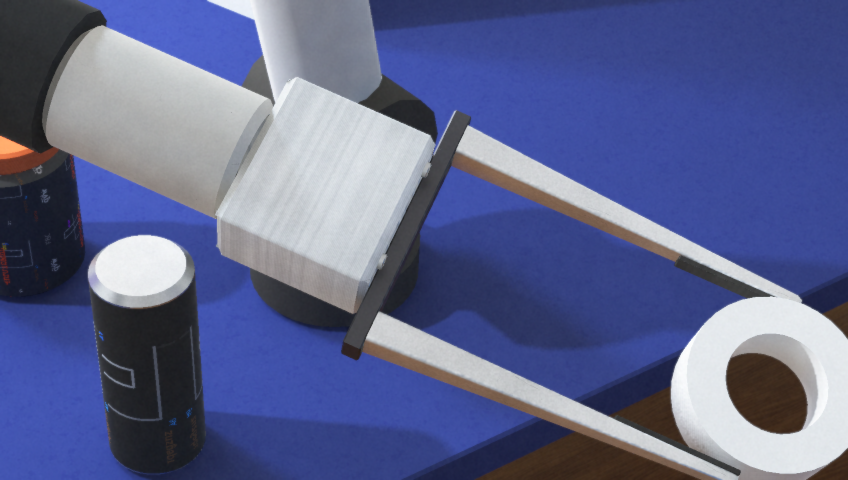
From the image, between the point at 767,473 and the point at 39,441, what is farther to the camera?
the point at 39,441

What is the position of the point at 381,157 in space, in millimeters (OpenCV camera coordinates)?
(-13, -25, 494)

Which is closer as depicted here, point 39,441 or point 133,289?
point 133,289

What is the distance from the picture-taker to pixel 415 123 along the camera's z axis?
90.3 cm

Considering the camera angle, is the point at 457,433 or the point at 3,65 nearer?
the point at 3,65

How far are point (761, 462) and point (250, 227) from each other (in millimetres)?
168

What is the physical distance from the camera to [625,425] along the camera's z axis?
0.48 m

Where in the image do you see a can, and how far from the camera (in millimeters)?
[149,352], 807 millimeters

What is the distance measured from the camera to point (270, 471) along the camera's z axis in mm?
879

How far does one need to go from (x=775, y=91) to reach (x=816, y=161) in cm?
8.2

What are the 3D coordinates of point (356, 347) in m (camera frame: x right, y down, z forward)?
(-0.020, 0.032, 0.479)

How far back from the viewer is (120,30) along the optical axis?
3.899 ft

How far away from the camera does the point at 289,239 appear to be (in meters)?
0.48

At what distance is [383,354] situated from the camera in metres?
0.49

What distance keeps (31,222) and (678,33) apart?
53.2 centimetres

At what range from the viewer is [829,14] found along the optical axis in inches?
49.16

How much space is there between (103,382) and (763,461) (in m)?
0.45

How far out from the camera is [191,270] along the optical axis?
2.641ft
